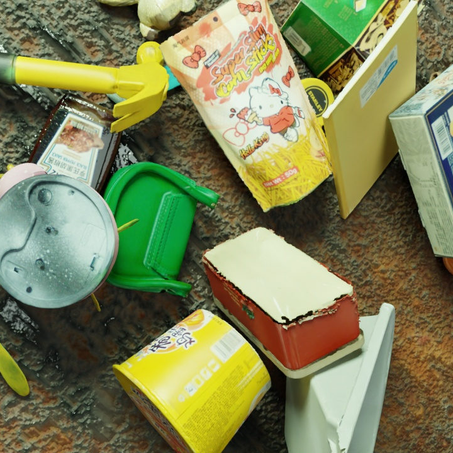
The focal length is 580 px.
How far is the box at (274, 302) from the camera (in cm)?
56.9
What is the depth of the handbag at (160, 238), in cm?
59.5
